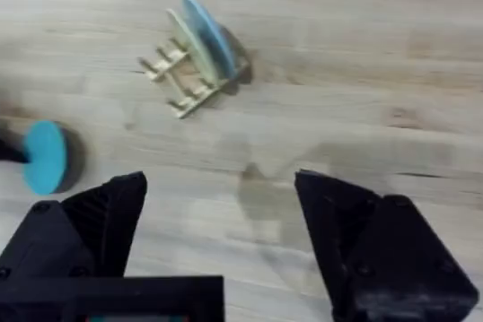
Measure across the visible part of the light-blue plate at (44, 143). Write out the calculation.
Real size ≈ 11.3 cm
Edge pixels: (45, 120), (45, 194)
Size in pixels = 194 − 120 = 74 px
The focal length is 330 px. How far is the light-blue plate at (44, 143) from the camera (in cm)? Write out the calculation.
Depth = focal length × real size / size in pixels = 330 × 11.3 / 74 = 50.4 cm
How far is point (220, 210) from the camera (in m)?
0.468
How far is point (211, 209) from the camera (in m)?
0.470
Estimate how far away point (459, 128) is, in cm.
41.2
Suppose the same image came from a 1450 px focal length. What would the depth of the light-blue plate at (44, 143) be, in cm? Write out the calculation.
Depth = focal length × real size / size in pixels = 1450 × 11.3 / 74 = 221.4 cm
